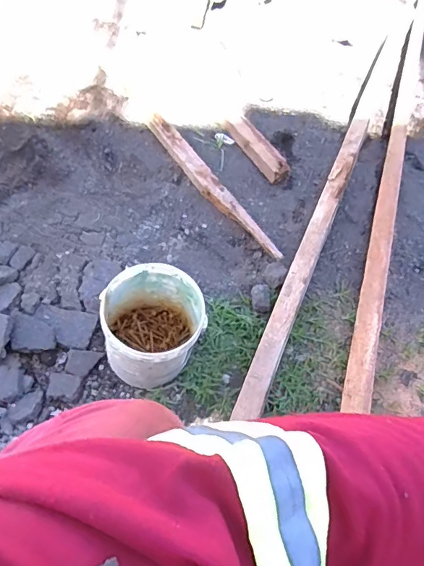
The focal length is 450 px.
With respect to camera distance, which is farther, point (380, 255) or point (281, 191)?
point (281, 191)

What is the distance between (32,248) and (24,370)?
0.273 m

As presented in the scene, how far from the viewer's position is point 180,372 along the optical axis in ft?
2.883

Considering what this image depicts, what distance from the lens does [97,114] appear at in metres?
1.217

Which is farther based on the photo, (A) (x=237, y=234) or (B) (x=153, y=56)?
(B) (x=153, y=56)

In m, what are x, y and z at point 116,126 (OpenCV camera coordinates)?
(-0.258, -0.421, 1.201)

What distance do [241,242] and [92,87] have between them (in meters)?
0.649

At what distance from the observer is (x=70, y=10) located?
1504 millimetres

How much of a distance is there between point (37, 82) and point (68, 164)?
0.335 metres

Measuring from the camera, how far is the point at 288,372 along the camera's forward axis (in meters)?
0.889

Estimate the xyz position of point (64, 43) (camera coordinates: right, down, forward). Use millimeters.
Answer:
(-454, -736, 1369)

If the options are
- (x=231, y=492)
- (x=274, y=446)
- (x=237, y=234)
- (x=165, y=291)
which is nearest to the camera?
(x=231, y=492)

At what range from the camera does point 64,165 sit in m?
1.118

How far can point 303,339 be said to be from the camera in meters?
0.937

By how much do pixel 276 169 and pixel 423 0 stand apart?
1.060 metres

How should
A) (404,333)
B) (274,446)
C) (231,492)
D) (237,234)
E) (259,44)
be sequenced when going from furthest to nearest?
(259,44) > (237,234) > (404,333) > (274,446) > (231,492)

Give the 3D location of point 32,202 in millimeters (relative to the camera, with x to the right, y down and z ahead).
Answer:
(-424, -190, 1053)

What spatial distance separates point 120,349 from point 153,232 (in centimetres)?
39.7

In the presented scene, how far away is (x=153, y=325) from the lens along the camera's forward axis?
896mm

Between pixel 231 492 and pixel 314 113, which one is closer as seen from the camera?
pixel 231 492

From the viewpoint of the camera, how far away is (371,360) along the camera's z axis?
2.756 feet

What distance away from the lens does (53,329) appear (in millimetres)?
903

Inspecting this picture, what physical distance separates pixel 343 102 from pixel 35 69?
89.9cm
